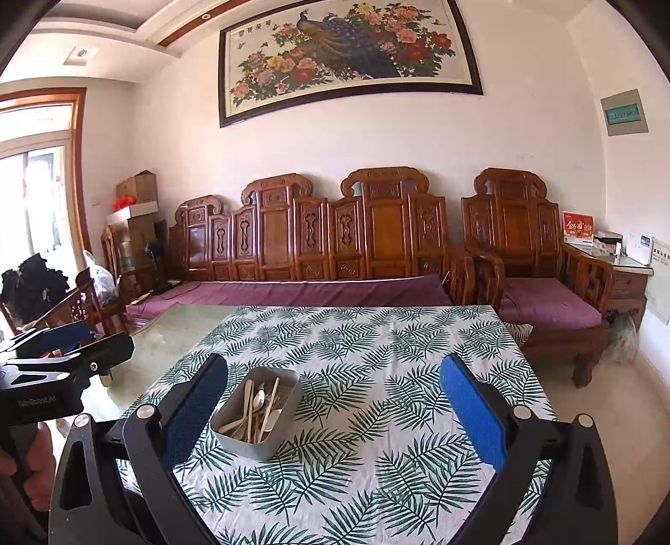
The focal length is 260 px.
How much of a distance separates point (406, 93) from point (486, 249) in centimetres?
105.2

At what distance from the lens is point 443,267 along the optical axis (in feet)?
4.649

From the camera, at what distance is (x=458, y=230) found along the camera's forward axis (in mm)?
1459

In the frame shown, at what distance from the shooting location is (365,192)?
1.500 m

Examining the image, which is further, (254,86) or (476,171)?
(254,86)

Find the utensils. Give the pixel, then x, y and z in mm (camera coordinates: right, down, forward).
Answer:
[257,405], at (-153, 262, 455)

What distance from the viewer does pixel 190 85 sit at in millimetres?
1555

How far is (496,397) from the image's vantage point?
0.246 ft

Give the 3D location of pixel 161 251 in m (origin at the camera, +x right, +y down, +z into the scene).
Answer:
(-1.382, -0.179, 1.758)

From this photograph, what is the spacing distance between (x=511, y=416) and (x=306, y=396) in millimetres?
520

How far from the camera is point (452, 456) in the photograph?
324 millimetres

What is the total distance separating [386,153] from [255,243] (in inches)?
40.25

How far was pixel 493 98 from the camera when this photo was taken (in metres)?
1.151

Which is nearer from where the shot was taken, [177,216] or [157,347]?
[157,347]

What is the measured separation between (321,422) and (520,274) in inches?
56.80

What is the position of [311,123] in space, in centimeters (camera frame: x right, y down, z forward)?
(-14.8, -96.0, 148.7)

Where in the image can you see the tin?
(246, 442)

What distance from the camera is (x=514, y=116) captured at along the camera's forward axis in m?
1.147

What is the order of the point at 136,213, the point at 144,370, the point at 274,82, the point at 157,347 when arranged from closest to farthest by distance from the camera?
1. the point at 144,370
2. the point at 157,347
3. the point at 274,82
4. the point at 136,213
